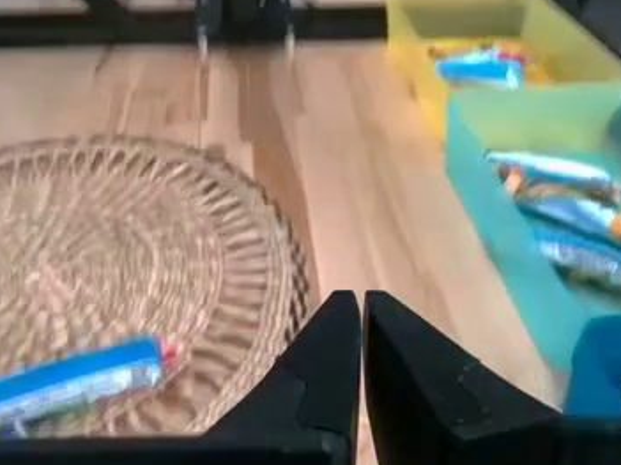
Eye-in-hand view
Estimate how far from the lens the spot at pixel (406,27) is. Tell me briefly.

Around 24.6 inches.

closer one? the spot at pixel (473,161) / the spot at pixel (248,404)
Tell me briefly.

Going with the spot at pixel (248,404).

How far into the scene is the spot at pixel (246,274), counting from the camera? Tell me briefly.

I'd estimate 16.5 inches.

Judging from the image, how far is the spot at pixel (406,27) from the spot at pixel (473,161)? Tell me briefly.

Best guess: 9.3 inches.

How far does the spot at pixel (331,255) sit from the spot at pixel (246,274)? Tell me briefly.

About 2.7 inches apart.

Depth to the spot at pixel (467,137), please. Tell me briefly.

That's 18.5 inches.

At what distance from the camera does the spot at pixel (331,255) appear? Tell me briefly.

17.6 inches, roughly.

distance camera the spot at pixel (255,225)
Tell me briefly.

Looks like 18.0 inches.

